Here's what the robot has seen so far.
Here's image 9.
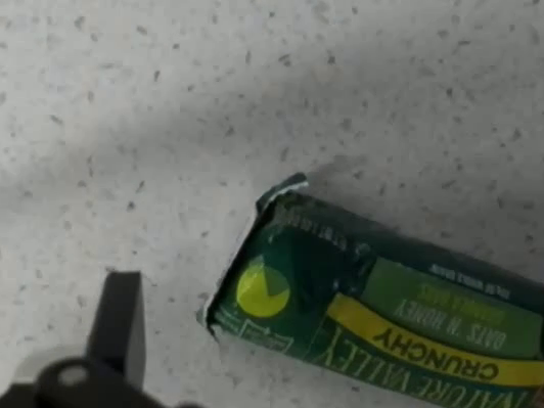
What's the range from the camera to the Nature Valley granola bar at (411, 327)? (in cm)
19.8
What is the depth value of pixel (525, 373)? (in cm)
20.9
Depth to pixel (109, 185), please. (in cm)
20.1
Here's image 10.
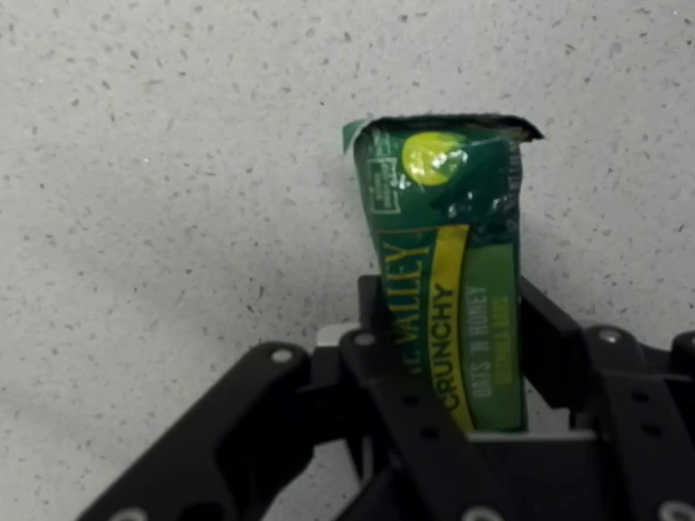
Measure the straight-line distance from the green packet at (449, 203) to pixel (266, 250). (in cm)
10.3
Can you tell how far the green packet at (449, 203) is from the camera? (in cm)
13.1
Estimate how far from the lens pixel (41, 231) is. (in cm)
22.2
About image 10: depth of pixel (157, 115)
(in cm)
20.5
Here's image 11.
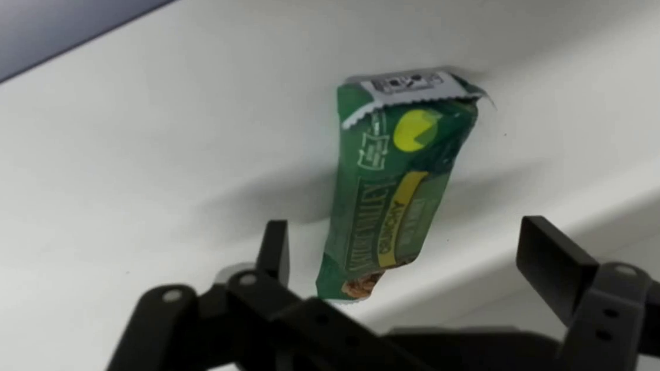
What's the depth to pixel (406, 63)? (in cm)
14.5
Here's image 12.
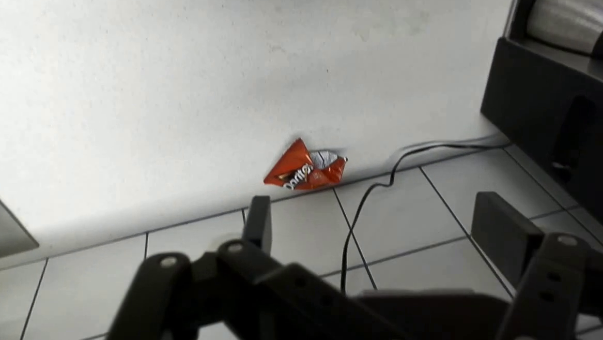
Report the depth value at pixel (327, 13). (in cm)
58.4
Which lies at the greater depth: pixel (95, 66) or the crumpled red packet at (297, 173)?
crumpled red packet at (297, 173)
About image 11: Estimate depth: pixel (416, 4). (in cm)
13.2
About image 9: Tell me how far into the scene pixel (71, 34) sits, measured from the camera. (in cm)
18.7
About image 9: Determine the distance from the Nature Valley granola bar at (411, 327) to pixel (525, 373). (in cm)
3.7
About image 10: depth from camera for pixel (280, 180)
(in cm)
20.9
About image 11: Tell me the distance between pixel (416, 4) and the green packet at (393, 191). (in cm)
6.0
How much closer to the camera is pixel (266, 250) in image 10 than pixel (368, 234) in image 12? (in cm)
51.3
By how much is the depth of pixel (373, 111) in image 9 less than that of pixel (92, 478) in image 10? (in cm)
5.3
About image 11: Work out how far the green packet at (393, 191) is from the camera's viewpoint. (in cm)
15.0
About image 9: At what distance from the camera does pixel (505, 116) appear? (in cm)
20.9
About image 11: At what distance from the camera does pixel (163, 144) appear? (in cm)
14.2
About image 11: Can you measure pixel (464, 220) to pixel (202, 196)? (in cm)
13.2
